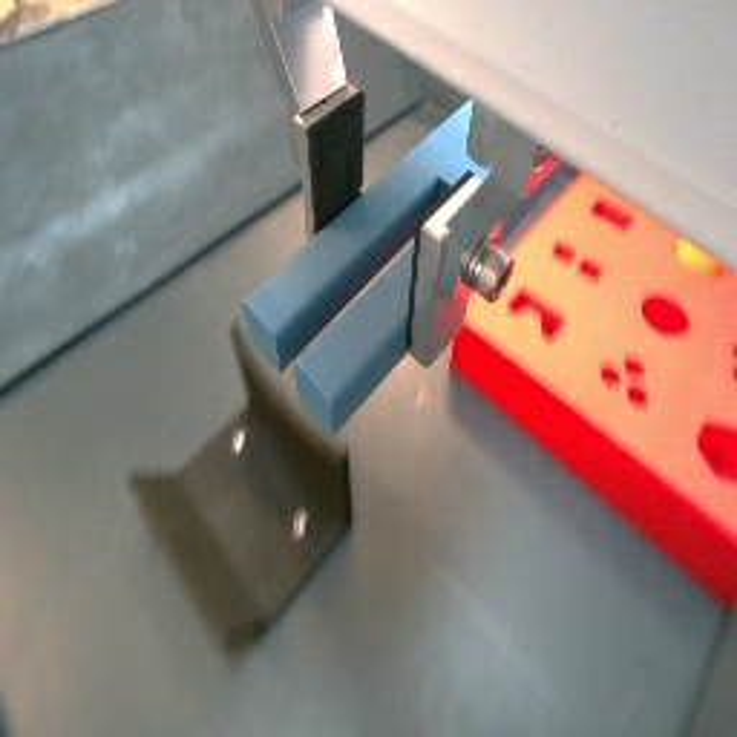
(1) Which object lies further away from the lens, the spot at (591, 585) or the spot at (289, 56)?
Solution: the spot at (591, 585)
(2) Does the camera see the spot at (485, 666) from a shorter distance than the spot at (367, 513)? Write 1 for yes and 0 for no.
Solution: 1
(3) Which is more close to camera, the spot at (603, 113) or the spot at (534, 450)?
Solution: the spot at (603, 113)
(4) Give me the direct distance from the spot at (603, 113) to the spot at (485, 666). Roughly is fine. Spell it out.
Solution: twenty-eight centimetres
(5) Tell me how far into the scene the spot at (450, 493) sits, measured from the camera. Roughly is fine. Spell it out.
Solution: thirty-four centimetres
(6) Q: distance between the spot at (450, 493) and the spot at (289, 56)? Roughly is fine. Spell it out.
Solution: twenty-seven centimetres
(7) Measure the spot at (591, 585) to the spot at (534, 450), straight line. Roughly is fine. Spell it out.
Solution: eight centimetres
